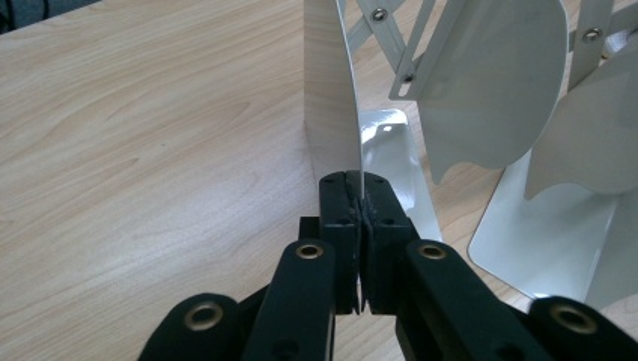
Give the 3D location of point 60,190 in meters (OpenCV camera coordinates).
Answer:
(-0.193, 0.007, 0.242)

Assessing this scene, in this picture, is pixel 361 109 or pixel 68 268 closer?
pixel 68 268

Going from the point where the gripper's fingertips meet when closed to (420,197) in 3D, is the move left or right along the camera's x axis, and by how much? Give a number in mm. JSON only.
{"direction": "right", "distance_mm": 69}

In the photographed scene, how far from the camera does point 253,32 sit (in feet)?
1.00

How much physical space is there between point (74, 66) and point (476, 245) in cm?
36.4

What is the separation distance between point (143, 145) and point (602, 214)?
366 millimetres

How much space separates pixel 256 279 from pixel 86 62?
9.61 inches

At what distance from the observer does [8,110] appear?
26.5cm

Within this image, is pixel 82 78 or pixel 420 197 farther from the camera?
pixel 82 78

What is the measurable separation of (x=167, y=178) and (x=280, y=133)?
94 mm

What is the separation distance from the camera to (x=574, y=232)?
248 millimetres

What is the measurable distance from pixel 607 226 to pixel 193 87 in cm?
35.1

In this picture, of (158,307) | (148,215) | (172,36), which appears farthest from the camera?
(172,36)

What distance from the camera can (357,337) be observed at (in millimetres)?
215

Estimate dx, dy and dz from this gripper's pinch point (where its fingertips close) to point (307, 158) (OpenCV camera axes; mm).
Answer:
(-19, -25, 147)

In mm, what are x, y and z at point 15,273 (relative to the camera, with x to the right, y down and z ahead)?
(-205, 62, 219)

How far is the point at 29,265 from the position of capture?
221 mm

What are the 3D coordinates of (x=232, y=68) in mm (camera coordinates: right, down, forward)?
(-77, -100, 290)

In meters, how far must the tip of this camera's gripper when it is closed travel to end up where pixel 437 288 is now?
0.05

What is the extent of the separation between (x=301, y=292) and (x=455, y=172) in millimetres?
231

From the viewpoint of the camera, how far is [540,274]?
23.5 centimetres

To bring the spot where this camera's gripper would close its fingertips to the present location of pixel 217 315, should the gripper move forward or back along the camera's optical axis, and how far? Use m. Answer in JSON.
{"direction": "back", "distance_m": 0.054}

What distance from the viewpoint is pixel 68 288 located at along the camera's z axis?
0.712ft

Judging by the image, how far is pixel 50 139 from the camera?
0.26m

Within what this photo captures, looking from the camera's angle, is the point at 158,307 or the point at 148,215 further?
the point at 148,215

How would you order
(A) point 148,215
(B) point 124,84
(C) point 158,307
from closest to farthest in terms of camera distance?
(C) point 158,307
(A) point 148,215
(B) point 124,84

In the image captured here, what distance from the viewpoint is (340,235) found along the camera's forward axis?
3.30 inches
